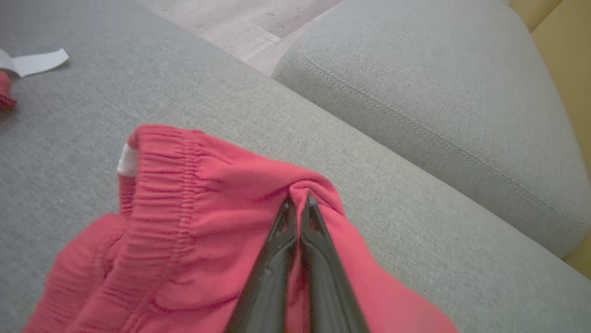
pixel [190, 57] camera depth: 0.206 m
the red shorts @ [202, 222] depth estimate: 0.081 m
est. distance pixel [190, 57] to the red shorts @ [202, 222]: 0.191 m
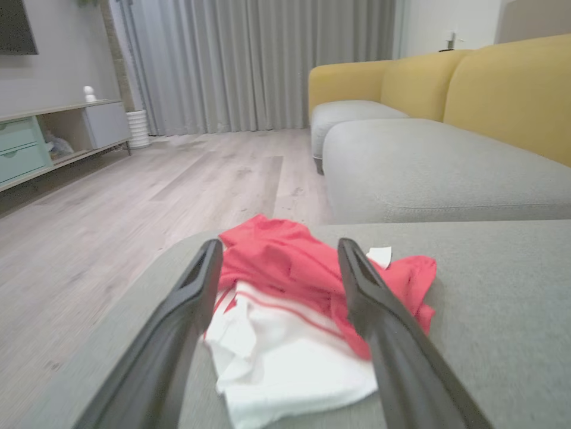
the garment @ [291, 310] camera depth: 0.246 m
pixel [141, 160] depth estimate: 2.565 m
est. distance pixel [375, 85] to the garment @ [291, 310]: 2.796 m
